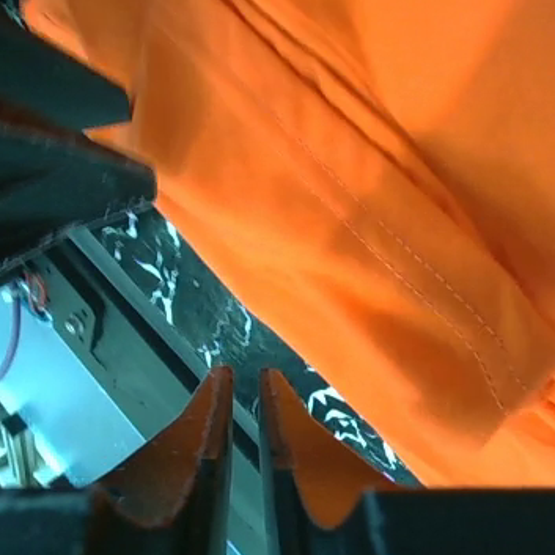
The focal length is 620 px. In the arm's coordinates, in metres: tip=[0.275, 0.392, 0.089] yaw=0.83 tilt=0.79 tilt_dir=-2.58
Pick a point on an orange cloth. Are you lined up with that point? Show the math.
Orange cloth: at (445, 139)
Where the gripper would land, going straight down: (361, 288)
Gap right in the image ≈ 0.010 m
Gap up in the image ≈ 0.045 m
Image right, in the arm's axes = (cos(yaw), sin(yaw)) = (cos(0.83), sin(0.83)) = (0.675, 0.738)
Image up, in the arm's axes = (-sin(yaw), cos(yaw)) = (-0.738, 0.675)
Move = gap right · image right + gap up · image up = 0.010 · (0.675, 0.738) + 0.045 · (-0.738, 0.675) = (-0.026, 0.038) m
New position = tip + move = (0.275, 0.392) + (-0.026, 0.038) = (0.249, 0.430) m
Distance to move = √((-0.026)² + 0.038²) = 0.046 m
Lined up (within 0.02 m)? 0.046 ≥ 0.02, so no
